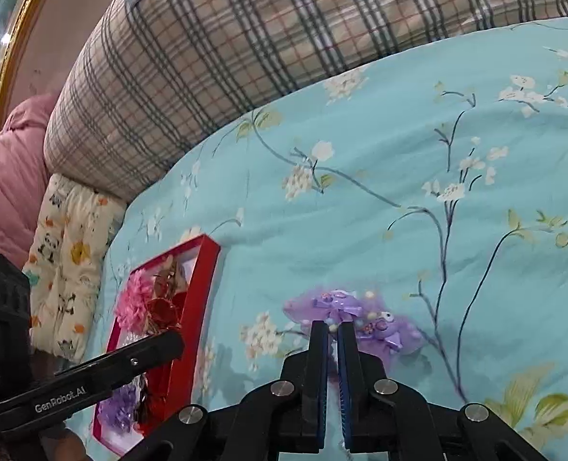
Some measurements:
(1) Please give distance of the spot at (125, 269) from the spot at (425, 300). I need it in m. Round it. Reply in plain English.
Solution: Approximately 0.54 metres.
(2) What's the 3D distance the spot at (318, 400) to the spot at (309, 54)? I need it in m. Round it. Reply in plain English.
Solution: It's about 0.42 metres.
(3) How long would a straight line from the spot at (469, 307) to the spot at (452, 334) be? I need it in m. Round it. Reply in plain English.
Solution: The distance is about 0.02 metres.
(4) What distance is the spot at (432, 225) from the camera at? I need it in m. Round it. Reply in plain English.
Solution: About 0.20 metres from the camera.
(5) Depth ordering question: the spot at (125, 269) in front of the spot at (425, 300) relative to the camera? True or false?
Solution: false
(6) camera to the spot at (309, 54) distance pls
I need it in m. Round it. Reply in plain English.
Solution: That's 0.36 metres.
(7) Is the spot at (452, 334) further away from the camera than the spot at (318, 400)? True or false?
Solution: true
